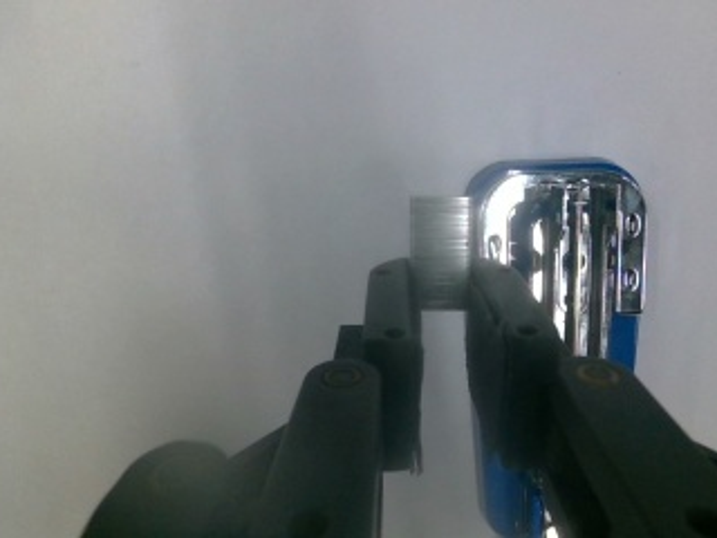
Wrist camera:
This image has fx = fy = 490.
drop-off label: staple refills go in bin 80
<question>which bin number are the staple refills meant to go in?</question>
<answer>bin 80</answer>
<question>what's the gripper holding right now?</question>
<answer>it's holding a small silver stack of staples between its fingers.</answer>
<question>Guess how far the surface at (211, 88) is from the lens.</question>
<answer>~0.172 meters</answer>
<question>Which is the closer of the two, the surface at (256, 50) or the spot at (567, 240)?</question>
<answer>the spot at (567, 240)</answer>
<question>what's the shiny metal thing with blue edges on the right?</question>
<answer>it looks like a stapler, seen from its metal underside.</answer>
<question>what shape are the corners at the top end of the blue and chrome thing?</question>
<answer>they're rounded.</answer>
